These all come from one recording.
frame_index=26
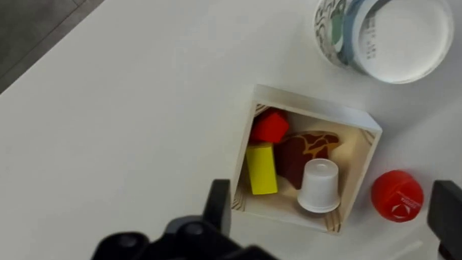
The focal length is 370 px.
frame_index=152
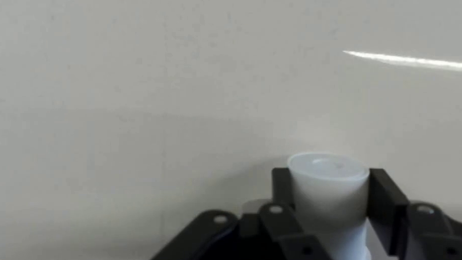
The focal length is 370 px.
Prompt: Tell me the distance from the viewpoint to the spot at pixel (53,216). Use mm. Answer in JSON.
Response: {"answer_mm": 182}

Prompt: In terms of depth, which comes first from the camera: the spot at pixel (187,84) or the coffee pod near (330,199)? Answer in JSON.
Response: {"answer": "coffee pod near (330,199)"}

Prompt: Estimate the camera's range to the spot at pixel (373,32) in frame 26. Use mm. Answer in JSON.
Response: {"answer_mm": 235}

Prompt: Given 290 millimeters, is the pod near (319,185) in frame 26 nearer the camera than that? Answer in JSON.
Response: {"answer": false}

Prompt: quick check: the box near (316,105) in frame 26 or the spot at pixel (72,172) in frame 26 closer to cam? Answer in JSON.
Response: {"answer": "box near (316,105) in frame 26"}

